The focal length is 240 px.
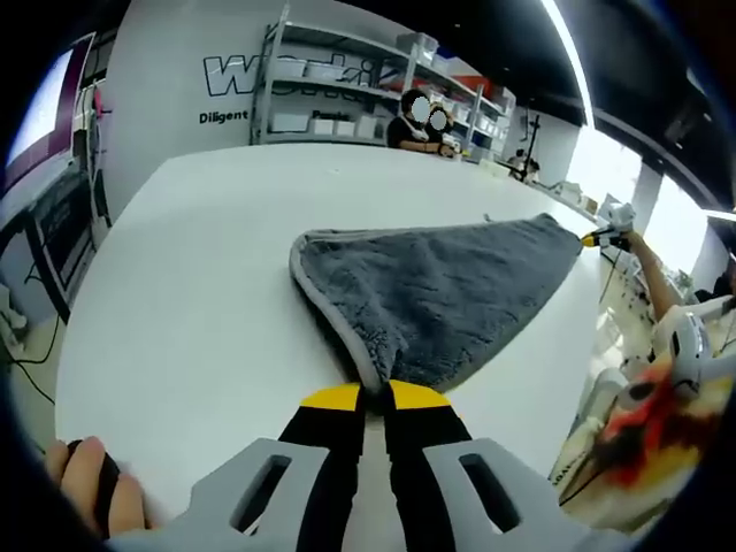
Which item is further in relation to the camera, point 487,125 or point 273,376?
point 487,125

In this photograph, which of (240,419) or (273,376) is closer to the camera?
(240,419)

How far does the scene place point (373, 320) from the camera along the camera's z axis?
14.4cm

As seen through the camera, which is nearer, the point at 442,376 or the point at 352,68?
the point at 442,376

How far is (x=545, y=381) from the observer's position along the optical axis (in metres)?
0.145

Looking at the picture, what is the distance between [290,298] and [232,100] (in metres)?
2.690

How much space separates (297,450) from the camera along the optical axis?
61mm

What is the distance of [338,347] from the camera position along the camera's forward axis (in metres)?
0.147

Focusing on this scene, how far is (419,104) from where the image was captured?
60.64 inches

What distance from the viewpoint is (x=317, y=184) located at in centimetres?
43.1

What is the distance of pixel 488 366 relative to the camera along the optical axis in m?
0.154

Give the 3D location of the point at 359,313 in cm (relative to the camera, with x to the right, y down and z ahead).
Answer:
(-0.8, 2.3, 14.7)

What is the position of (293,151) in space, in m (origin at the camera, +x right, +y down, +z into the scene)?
(-0.275, -0.438, 0.747)

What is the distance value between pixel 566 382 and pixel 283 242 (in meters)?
0.305

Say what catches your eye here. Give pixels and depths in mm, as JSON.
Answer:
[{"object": "white table", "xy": [197, 276], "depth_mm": 174}, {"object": "grey towel", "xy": [444, 283], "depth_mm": 204}]

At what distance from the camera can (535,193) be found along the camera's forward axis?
1.251 metres

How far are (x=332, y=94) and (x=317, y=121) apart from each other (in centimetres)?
59.4

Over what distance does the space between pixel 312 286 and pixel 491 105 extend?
15.305ft
